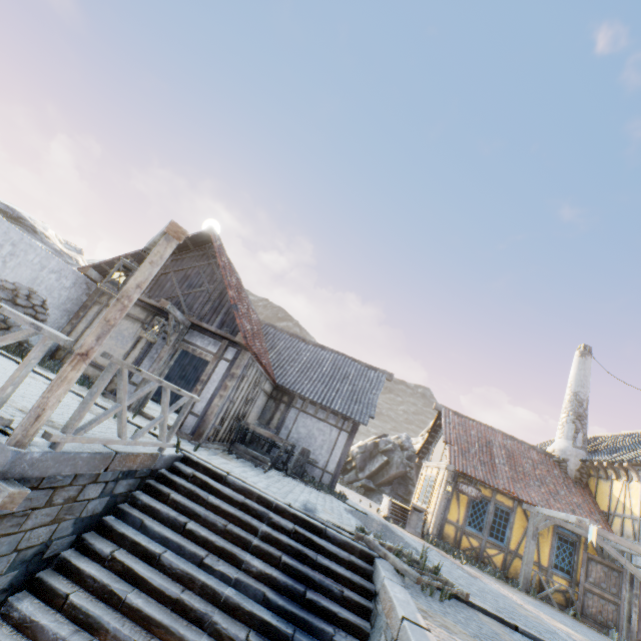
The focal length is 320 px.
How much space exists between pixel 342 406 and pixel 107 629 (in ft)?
34.0

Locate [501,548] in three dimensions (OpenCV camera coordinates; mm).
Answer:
(7029, 8859, 12461)

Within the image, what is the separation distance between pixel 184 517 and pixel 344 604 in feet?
10.00

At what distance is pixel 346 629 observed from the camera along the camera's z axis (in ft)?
16.1

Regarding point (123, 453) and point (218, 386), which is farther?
point (218, 386)

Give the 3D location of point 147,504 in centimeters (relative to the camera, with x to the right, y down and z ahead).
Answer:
(-302, 322, 561)

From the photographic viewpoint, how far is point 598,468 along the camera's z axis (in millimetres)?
14336

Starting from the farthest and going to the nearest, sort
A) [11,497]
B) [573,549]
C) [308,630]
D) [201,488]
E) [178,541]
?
[573,549], [201,488], [178,541], [308,630], [11,497]

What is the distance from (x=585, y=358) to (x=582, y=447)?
480 cm

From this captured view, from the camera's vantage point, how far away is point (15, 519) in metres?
3.58

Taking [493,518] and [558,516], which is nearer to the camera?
[558,516]

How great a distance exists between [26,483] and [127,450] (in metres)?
1.54

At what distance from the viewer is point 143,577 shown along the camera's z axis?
459cm

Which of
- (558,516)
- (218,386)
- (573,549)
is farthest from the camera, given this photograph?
(573,549)

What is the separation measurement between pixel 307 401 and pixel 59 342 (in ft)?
36.8

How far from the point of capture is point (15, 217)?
20.0m

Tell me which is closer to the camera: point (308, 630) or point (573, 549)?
point (308, 630)

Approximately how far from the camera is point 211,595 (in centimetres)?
469

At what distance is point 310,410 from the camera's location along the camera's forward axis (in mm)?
14328

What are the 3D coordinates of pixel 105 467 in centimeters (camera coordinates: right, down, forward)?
(-305, 208, 454)

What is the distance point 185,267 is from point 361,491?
17.3 m

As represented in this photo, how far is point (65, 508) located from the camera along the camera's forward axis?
4.26m

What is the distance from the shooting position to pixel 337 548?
606cm
